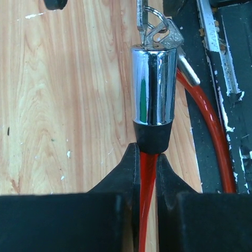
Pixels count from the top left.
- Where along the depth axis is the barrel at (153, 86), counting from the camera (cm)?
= 11.1
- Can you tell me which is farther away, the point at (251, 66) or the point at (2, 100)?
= point at (2, 100)
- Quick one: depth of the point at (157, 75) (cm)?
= 10.8
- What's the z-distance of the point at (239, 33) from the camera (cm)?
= 23.3
